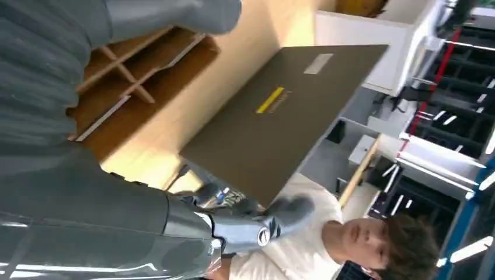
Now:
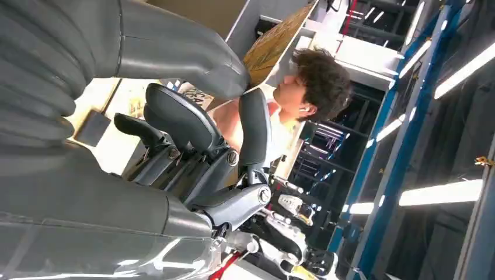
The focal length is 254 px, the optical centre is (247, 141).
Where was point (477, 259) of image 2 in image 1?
out of view
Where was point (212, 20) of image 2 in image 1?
[271, 157]
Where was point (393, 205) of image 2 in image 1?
out of view
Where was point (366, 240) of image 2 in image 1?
out of view
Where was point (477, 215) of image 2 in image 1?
out of view
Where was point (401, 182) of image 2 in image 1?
out of view
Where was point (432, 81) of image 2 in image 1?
out of view
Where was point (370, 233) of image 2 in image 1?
out of view
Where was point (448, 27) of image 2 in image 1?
out of view
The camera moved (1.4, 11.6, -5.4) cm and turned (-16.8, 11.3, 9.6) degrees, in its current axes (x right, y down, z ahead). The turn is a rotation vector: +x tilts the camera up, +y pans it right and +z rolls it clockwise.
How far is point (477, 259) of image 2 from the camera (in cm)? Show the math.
Match in image 1: out of view, so can't triangulate
Depth: about 176.0 cm
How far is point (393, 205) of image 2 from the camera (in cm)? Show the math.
Match in image 1: out of view, so can't triangulate
Depth: about 375.5 cm
